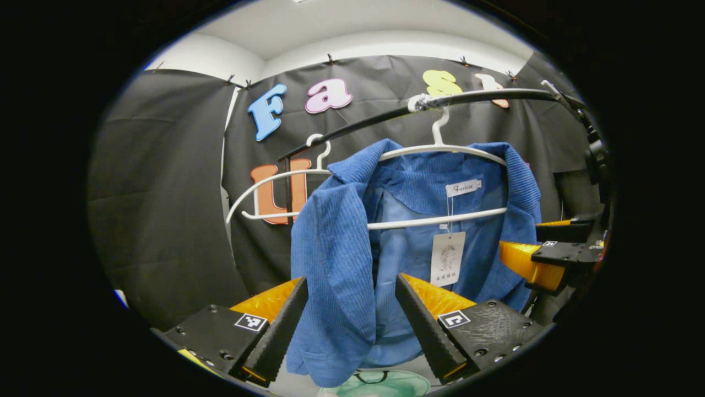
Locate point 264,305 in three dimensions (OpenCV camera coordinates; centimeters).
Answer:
(-5.2, 7.1, 7.9)

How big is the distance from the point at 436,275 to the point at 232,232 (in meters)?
0.895

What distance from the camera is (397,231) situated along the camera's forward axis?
0.199 metres

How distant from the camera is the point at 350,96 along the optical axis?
25.00 inches

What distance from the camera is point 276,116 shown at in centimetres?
71.1

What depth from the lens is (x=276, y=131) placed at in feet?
2.327

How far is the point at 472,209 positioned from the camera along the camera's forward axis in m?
0.185

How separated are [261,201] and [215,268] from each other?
0.455 metres

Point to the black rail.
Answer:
[484,96]

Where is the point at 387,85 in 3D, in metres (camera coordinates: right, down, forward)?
(0.160, -0.581, 0.604)

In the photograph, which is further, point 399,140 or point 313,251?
point 399,140

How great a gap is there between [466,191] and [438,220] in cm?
5.9

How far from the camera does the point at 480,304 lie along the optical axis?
6.0cm

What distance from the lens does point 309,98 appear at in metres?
0.681

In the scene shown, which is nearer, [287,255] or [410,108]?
[410,108]

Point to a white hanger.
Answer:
(440, 147)

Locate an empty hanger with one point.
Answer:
[275,182]

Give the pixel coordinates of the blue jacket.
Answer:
(341, 259)

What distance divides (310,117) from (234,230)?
2.342ft

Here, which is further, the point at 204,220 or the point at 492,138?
the point at 204,220

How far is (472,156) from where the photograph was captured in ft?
0.592
